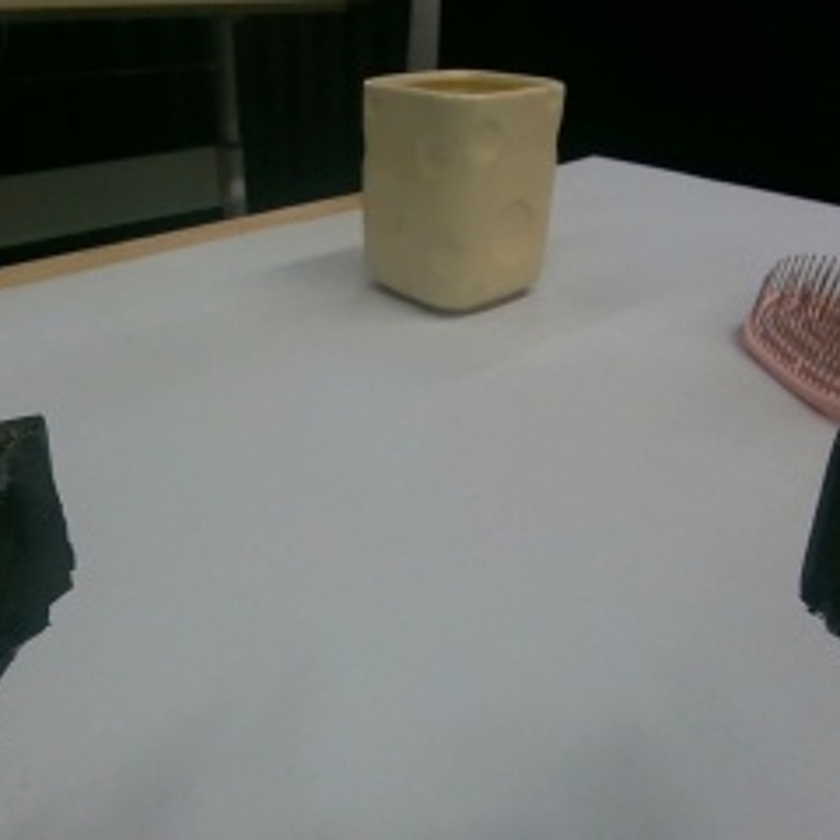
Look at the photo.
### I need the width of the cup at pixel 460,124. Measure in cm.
9.7 centimeters.

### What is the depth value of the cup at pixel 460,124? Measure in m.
0.349 meters.

